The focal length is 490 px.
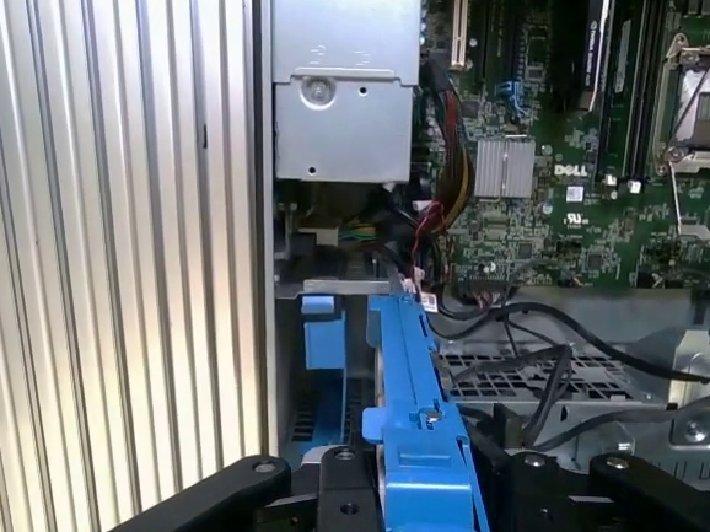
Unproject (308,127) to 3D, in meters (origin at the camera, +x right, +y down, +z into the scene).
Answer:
(-0.022, -0.066, 0.232)

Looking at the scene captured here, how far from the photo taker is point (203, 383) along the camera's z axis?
0.430 metres

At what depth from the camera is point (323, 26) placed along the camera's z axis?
22.2cm

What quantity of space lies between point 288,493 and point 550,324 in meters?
0.365

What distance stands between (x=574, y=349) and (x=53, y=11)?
50.0 centimetres

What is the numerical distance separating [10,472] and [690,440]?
1.882 ft

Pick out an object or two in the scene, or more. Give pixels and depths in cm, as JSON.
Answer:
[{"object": "disk", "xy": [421, 466], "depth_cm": 10.3}]

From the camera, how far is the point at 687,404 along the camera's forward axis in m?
0.324

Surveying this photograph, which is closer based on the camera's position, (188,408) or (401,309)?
(401,309)

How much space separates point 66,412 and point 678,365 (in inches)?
19.92

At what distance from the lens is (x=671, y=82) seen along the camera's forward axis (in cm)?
36.5

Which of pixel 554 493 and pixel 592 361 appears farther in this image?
pixel 592 361

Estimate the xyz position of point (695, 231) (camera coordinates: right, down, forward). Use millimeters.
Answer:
(264, -27, 366)

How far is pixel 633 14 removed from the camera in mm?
352

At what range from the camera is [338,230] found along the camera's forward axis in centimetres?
31.1

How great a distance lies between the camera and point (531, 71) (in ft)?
1.201

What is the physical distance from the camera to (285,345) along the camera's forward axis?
285 millimetres

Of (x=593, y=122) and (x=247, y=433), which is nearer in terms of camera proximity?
(x=593, y=122)
